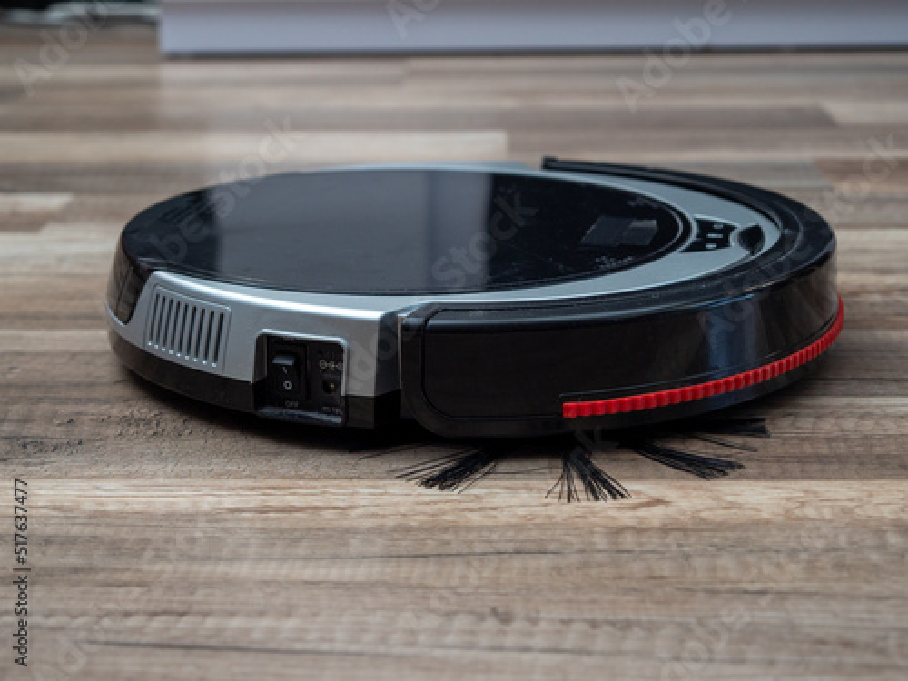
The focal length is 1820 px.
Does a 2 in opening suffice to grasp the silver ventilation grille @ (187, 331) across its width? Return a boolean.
true

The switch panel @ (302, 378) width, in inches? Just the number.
1.5

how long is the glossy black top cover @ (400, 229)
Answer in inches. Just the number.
9.9

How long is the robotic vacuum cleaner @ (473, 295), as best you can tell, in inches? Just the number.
11.8

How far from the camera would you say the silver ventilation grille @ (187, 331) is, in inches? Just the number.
29.8

